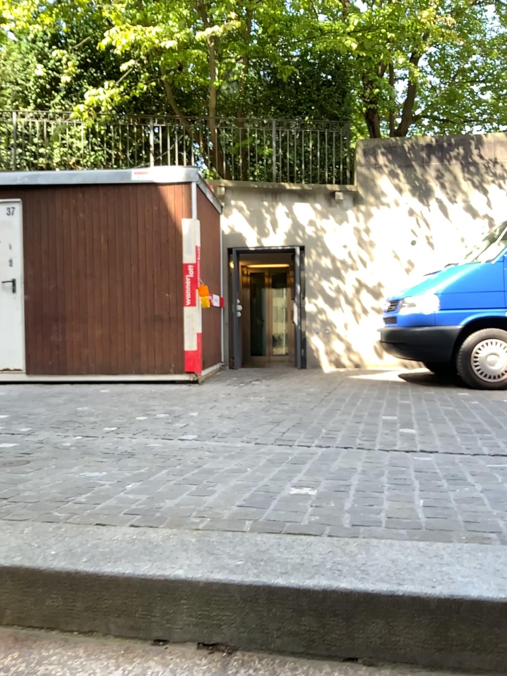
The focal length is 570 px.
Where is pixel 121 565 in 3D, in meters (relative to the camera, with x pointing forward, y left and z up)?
(1.37, 0.32, -0.55)

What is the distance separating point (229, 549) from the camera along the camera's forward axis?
1.43m

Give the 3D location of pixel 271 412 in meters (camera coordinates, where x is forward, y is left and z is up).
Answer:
(4.25, -0.13, -0.57)

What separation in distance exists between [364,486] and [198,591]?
37.9 inches

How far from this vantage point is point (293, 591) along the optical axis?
1.24 m

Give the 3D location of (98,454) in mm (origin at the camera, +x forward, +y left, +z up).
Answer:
(2762, 765, -577)

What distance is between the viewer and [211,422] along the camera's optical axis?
3.77m

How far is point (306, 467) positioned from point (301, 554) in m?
1.06

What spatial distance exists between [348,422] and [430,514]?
213 cm

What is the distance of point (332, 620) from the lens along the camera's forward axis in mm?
1229

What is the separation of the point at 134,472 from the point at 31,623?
960 millimetres

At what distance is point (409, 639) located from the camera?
1.19m

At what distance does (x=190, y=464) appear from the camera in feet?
8.17

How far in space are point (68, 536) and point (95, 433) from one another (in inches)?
74.9

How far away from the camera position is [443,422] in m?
3.72

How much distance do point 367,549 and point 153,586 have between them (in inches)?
20.7

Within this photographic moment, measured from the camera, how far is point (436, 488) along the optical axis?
2.03 meters

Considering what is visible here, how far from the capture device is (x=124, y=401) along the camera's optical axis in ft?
16.0
